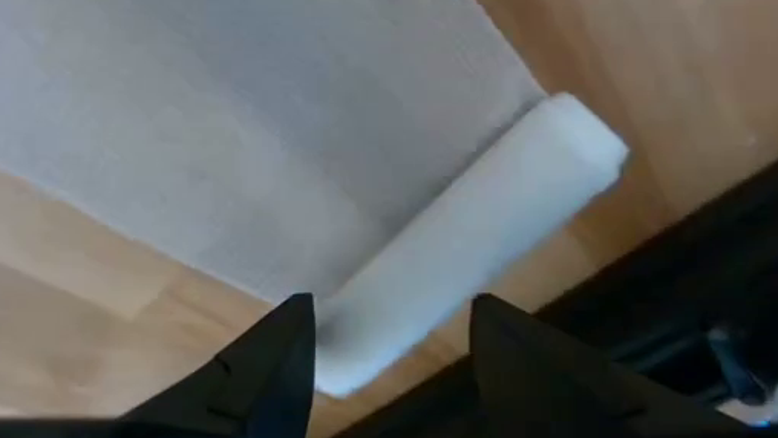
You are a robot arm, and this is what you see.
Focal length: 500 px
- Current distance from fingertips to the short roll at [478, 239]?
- 23 mm
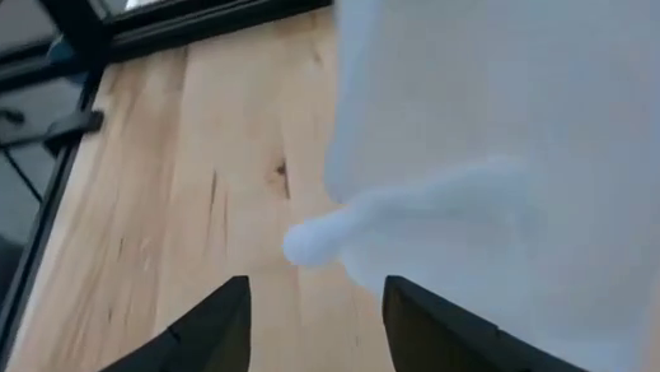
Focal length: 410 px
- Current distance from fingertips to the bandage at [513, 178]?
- 185 mm
